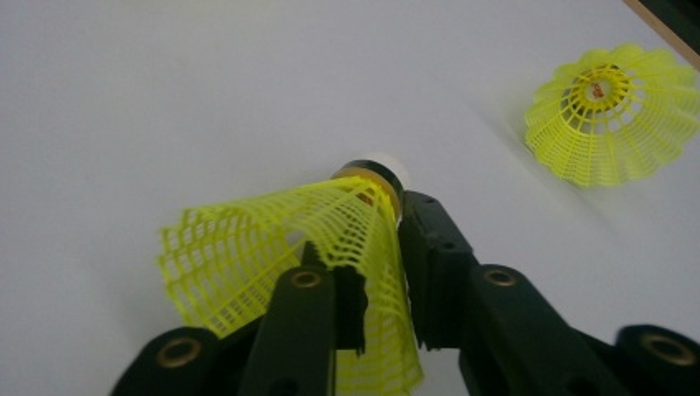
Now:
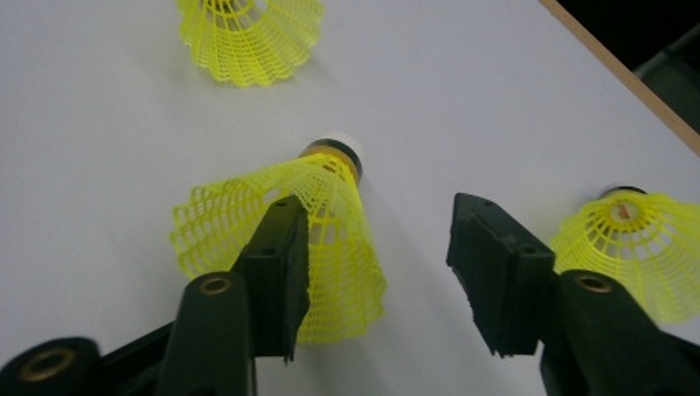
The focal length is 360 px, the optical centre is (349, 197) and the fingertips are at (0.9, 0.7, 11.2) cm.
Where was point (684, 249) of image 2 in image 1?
[653, 111]
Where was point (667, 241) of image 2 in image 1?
[638, 108]
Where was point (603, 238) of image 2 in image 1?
[578, 117]
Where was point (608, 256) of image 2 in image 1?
[582, 133]
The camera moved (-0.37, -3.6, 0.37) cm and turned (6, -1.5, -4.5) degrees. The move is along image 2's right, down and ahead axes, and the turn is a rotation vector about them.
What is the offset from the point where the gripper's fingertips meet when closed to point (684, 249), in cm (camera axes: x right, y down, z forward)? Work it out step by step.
In image 1: (653, 111)
Lens distortion: small
With the camera's turn undone = (653, 111) rotated by (-6, 1.5, 4.5) degrees = (669, 173)
Disparity in y = 173 - 249 = -76 px
Pixels from centre = 173 - 197 = -24 px
Depth = (focal length × move down - pixels from centre × move ahead) / disparity = (360 × (-3.6) - (-24) × 0.37) / (-76) = (-1296 - (-8.88)) / (-76) = -1287.12 / (-76) = 16.9 cm
Right of the camera ≈ 15.9 cm
Down from the camera ≈ 2.5 cm
From the fingertips = (right, down, depth) - fingertips = (15.9, 2.5, 16.9) - (0.9, 0.7, 11.2) = (15.0, 1.8, 5.7) cm
Between the fingers? no
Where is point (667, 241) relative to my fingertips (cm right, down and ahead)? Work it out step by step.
In image 1: (638, 108)
Lens distortion: small
With the camera's turn undone = (638, 108) rotated by (-6, 1.5, 4.5) degrees = (653, 169)
Disparity in y = 169 - 241 = -72 px
Pixels from centre = 169 - 197 = -28 px
Depth = (focal length × move down - pixels from centre × move ahead) / disparity = (360 × (-3.6) - (-28) × 0.37) / (-72) = (-1296 - (-10.36)) / (-72) = -1285.64 / (-72) = 17.9 cm
Right of the camera ≈ 16.0 cm
Down from the camera ≈ 2.2 cm
From the fingertips = (right, down, depth) - fingertips = (16.0, 2.2, 17.9) - (0.9, 0.7, 11.2) = (15.1, 1.5, 6.7) cm
Between the fingers? no
